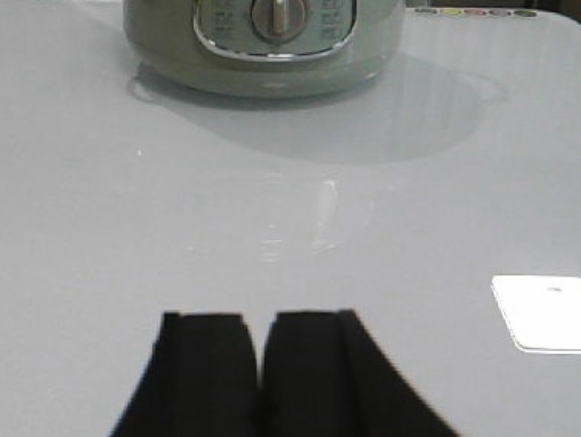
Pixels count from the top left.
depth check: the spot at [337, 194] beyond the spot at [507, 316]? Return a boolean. True
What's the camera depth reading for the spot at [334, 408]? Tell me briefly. 4 inches, roughly.
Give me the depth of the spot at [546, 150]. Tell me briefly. I'd estimate 22 inches.
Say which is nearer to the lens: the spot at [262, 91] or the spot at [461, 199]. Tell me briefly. It's the spot at [461, 199].
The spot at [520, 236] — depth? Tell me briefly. Approximately 18 inches.
